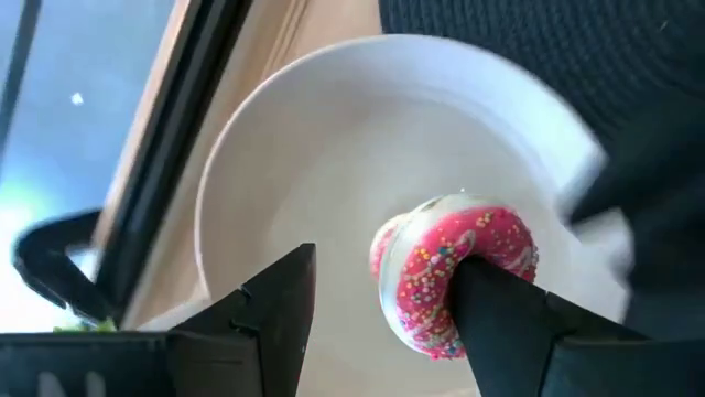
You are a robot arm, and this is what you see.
To back off from the beige plate located at (332,156), should the gripper slide right or left?
Right
In the image, to move the beige plate located at (332,156) to the pink sprinkled donut located at (424,280), is the direction down or up?
Down
Would the fingertips end up short of the beige plate located at (332,156) if the gripper moved forward exactly 20 centimeters? (yes/no)
No
Judging by depth from the camera, is the pink sprinkled donut located at (424,280) closer or farther than the beige plate located at (332,156)?
Closer
